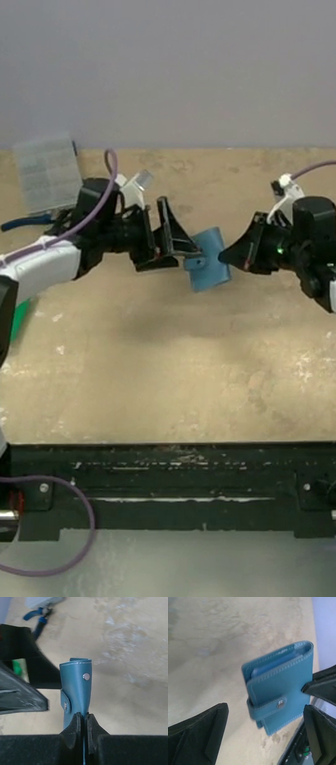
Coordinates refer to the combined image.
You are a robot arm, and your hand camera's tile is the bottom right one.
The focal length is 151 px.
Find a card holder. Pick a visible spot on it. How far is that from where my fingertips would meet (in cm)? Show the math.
Where the fingertips would meet: pixel (265, 707), depth ≈ 14.8 cm
Card holder: pixel (280, 688), depth ≈ 15.4 cm
Ahead = object depth − fingertip depth = 15.4 − 14.8 = 0.6 cm
Right of the fingertips ≈ 1.5 cm
Down from the fingertips ≈ -1.8 cm
Straight-line distance = √(ahead² + right² + down²) = √(0.6² + 1.5² + (-1.8)²) = 2.4 cm
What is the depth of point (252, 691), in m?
0.137
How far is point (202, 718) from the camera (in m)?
0.100
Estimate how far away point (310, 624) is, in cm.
55.5
